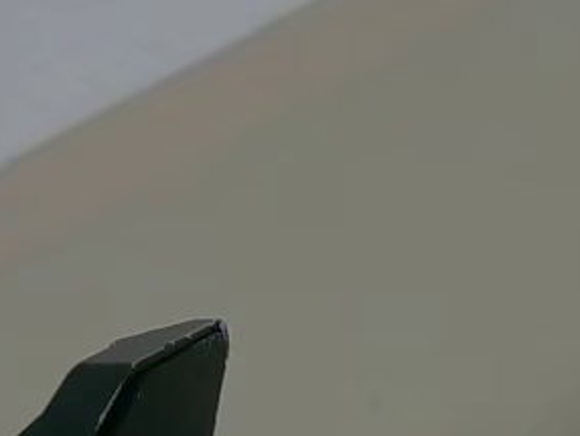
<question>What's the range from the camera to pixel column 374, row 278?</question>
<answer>By my estimate, pixel column 374, row 278 is 0.31 m from the camera.</answer>
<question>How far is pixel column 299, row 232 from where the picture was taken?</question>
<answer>Seen from the camera, pixel column 299, row 232 lies at a depth of 0.37 m.</answer>
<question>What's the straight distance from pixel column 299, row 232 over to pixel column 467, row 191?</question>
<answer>A straight line from pixel column 299, row 232 to pixel column 467, row 191 would be 0.08 m long.</answer>
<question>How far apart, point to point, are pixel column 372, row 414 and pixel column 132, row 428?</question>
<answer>A straight line from pixel column 372, row 414 to pixel column 132, row 428 would be 0.20 m long.</answer>
